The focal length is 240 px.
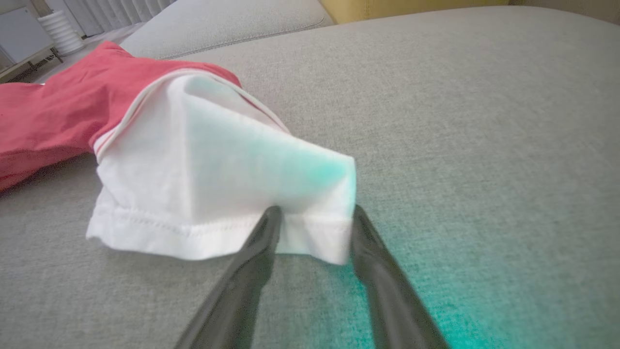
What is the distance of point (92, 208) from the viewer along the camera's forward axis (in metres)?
0.129

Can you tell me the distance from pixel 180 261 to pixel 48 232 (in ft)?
0.285

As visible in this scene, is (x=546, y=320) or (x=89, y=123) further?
(x=89, y=123)

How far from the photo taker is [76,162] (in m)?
0.157

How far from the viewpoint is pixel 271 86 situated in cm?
18.5

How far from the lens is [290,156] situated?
0.095 m

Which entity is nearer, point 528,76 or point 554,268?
point 554,268

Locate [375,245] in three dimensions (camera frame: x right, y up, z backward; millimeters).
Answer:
(22, -18, -82)

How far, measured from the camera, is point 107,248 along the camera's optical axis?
0.112 metres

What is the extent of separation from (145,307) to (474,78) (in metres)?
0.230

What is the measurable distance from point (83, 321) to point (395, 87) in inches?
8.29

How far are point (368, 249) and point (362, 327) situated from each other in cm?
2.8

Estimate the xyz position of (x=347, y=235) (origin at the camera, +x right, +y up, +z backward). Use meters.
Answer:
(0.015, -0.016, -0.095)

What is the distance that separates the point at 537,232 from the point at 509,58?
15.8 cm

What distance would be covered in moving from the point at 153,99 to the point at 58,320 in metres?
0.104

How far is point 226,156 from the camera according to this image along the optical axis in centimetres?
9.8

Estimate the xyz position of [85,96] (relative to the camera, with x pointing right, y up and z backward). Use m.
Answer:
(-0.127, 0.055, -0.130)

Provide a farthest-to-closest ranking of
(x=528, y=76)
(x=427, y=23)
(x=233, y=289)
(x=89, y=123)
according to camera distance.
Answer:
(x=427, y=23), (x=528, y=76), (x=89, y=123), (x=233, y=289)

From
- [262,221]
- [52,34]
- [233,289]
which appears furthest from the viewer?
[52,34]

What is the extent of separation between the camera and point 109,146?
0.374ft

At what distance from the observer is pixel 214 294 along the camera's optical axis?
2.68 inches

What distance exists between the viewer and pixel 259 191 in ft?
0.335

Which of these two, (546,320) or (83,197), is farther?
(83,197)
